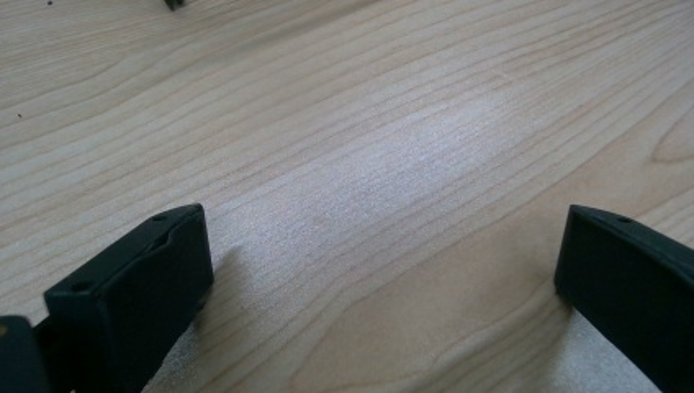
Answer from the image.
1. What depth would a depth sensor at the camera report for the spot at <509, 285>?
About 9.6 centimetres from the camera.
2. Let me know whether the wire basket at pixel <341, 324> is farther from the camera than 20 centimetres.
This image doesn't seem to have a wire basket in it.
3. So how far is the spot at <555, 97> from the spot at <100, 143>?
Around 15.6 centimetres.
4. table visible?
Yes
